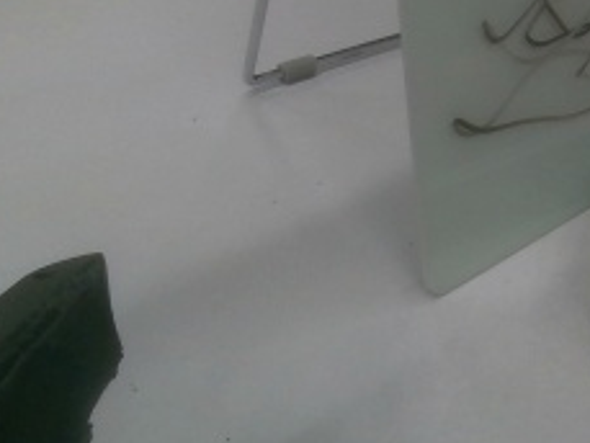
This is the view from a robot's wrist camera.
camera-to-point (480, 57) distance ... 16.3 centimeters
point (119, 189) range from camera ... 22.0 centimeters
farther from lens, point (351, 325) or point (542, 233) ... point (542, 233)
depth order point (34, 207) vs point (181, 413) - farther ... point (34, 207)
camera-to-point (153, 261) distance ... 19.3 centimeters
